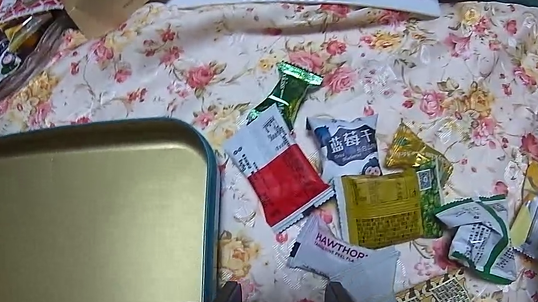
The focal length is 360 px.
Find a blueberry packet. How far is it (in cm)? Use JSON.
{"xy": [347, 143], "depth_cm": 22.8}
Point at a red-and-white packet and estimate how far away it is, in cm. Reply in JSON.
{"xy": [279, 175], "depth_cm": 22.9}
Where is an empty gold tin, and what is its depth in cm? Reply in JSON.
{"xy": [53, 229], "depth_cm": 24.1}
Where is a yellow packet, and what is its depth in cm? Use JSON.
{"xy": [386, 206], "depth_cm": 22.1}
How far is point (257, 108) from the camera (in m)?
0.249
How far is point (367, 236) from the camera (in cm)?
22.7
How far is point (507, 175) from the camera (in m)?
0.238
